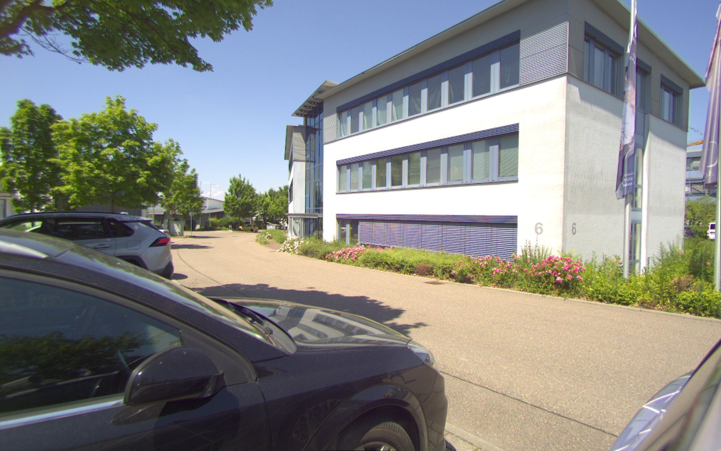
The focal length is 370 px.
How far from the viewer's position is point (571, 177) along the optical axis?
12.2m

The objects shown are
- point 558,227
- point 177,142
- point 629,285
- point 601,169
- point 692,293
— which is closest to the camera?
point 692,293

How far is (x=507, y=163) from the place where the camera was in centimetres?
1404

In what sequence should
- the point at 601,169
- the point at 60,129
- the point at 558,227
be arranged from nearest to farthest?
the point at 558,227 → the point at 601,169 → the point at 60,129

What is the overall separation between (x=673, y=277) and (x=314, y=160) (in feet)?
82.1

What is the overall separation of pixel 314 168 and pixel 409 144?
13272mm

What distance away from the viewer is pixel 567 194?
12.1 metres

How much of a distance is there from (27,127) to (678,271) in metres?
30.4

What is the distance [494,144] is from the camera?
14311 mm

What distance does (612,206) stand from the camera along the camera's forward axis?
1411 centimetres

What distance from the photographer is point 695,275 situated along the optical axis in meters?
8.25

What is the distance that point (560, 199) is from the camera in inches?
479

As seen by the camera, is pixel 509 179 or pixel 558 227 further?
pixel 509 179

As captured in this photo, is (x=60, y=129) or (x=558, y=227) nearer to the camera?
(x=558, y=227)

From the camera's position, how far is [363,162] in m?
21.3

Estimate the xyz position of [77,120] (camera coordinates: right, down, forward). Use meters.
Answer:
(-14.89, -5.20, 19.92)

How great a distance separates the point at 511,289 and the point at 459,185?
6961 mm

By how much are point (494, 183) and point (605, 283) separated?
6.60 metres

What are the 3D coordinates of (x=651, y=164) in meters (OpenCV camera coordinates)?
(13.03, -2.41, 16.44)

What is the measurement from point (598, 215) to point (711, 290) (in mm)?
7047

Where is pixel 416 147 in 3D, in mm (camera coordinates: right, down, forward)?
(2859, -3339, 17526)

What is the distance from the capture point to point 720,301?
21.6 ft

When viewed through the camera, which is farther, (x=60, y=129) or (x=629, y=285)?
(x=60, y=129)
